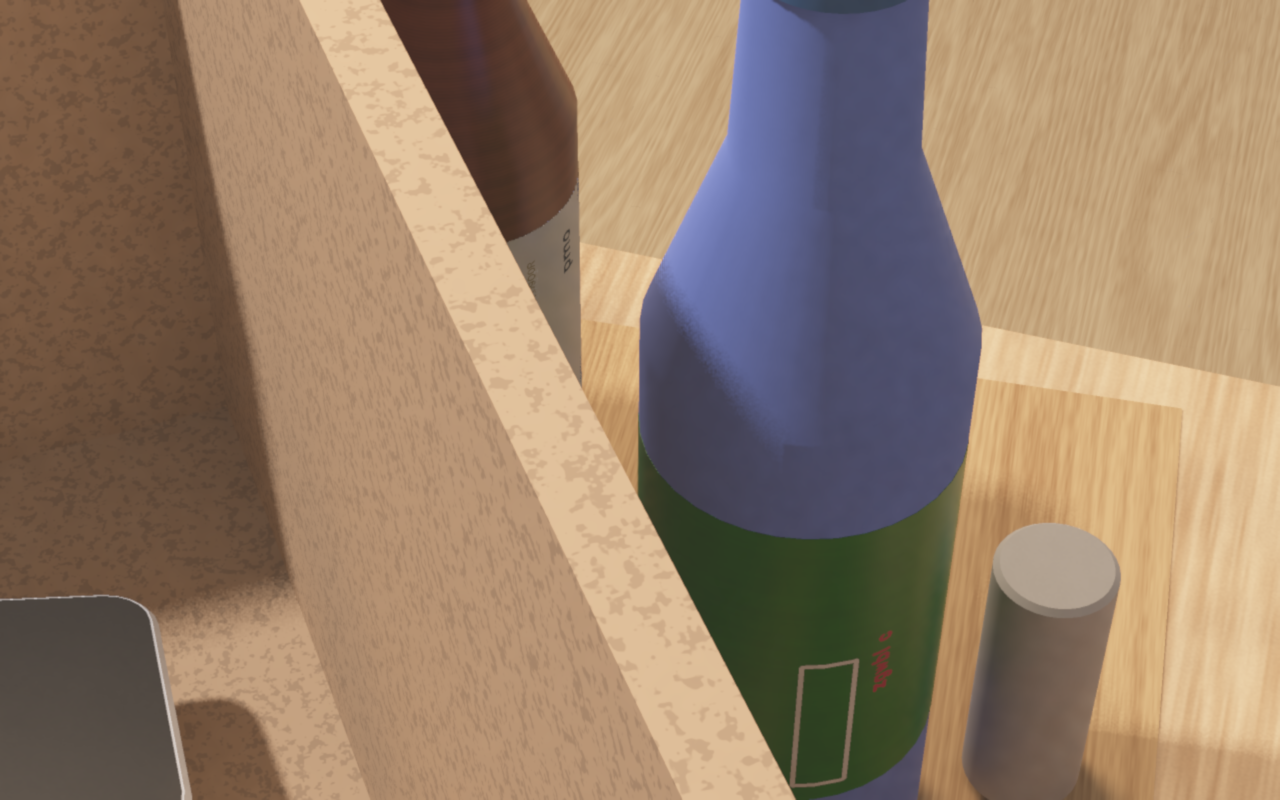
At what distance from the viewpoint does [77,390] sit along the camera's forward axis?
1.899 ft

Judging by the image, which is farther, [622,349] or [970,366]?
[622,349]

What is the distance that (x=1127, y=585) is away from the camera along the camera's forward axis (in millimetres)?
563

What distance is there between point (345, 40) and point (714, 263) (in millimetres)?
82

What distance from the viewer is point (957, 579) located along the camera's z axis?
0.56 metres

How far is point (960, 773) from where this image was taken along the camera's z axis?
0.52 metres

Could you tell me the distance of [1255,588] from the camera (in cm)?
56.3

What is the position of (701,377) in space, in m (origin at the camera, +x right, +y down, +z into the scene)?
(0.010, -0.004, 0.404)

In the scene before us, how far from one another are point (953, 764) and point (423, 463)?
0.22 meters

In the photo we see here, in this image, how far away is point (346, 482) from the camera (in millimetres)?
428

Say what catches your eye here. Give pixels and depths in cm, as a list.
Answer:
- cylinder (1039, 662): 48.1 cm

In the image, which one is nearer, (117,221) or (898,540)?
(898,540)

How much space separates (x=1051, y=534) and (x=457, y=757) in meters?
0.15

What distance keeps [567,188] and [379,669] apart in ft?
0.37

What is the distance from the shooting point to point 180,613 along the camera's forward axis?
55.1 cm

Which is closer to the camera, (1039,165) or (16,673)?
(16,673)

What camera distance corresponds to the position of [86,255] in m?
0.55

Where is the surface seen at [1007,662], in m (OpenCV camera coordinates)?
(0.074, 0.053, 0.486)
